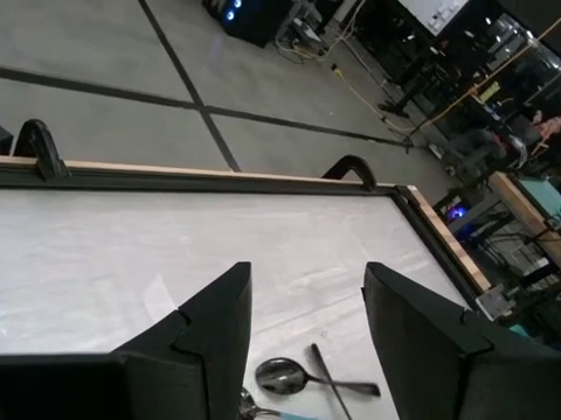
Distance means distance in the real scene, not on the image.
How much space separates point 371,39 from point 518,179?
402.5 centimetres

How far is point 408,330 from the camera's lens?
0.256 feet

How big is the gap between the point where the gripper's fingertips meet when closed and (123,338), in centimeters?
27.4

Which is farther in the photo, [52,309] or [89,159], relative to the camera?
[89,159]

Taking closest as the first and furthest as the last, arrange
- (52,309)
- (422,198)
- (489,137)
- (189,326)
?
(189,326) < (52,309) < (422,198) < (489,137)

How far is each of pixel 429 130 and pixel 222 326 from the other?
5163 mm

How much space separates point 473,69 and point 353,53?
2013mm

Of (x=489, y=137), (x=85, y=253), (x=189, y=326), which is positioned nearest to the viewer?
(x=189, y=326)

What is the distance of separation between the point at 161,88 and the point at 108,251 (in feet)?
6.720

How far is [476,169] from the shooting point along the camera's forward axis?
408.4cm

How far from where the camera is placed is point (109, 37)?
87.05 inches

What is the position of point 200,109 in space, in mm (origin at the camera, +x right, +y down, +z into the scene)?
(-489, -614, 2298)

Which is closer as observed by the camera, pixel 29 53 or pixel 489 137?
pixel 29 53

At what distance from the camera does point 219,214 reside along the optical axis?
1.628 feet

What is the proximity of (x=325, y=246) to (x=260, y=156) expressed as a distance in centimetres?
179.6

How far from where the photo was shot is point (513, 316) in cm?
74.7

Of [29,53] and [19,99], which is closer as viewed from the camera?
[19,99]

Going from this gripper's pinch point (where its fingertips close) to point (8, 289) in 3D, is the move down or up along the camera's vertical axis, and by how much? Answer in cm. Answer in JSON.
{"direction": "down", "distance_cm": 4.4}

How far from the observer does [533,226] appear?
5.935ft

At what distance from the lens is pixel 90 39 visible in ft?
6.860

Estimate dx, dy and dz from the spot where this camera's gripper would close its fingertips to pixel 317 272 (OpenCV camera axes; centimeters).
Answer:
(4.4, 6.9, 43.2)

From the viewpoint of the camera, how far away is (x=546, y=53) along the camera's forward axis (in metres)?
3.719

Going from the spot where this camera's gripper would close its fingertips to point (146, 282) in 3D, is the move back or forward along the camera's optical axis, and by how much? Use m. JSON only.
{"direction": "forward", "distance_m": 0.262}

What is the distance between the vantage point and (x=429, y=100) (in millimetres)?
4850

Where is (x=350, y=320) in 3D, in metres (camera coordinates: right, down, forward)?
(0.095, 0.152, 0.520)

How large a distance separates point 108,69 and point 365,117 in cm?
279.2

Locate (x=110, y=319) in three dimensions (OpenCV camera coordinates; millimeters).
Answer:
(-150, 96, 327)
